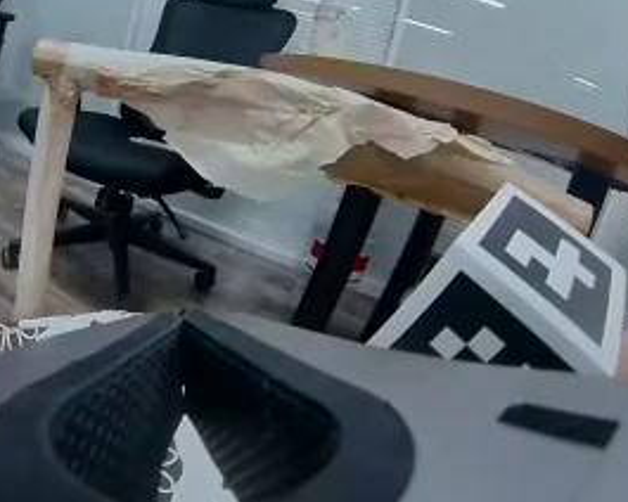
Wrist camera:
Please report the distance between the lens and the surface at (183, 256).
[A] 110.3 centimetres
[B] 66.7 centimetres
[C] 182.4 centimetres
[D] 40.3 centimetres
A

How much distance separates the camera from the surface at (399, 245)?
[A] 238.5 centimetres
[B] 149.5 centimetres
B

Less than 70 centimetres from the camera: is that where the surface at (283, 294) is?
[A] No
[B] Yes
A

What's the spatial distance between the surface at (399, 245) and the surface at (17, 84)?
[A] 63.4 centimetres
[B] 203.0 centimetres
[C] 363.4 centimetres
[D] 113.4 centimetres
B

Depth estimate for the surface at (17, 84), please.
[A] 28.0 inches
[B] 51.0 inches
B

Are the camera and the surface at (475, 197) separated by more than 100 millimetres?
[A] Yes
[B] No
A

